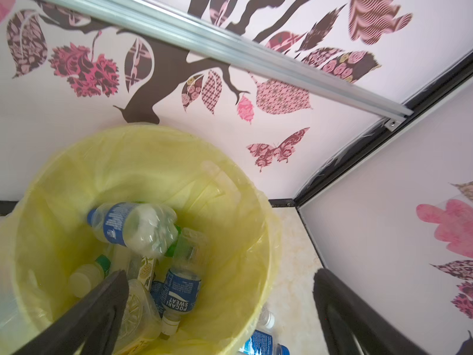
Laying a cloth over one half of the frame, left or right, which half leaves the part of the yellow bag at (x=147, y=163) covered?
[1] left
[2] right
1

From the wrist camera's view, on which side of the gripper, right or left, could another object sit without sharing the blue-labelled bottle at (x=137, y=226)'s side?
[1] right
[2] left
1

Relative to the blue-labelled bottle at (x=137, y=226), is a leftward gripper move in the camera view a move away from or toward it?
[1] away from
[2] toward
2

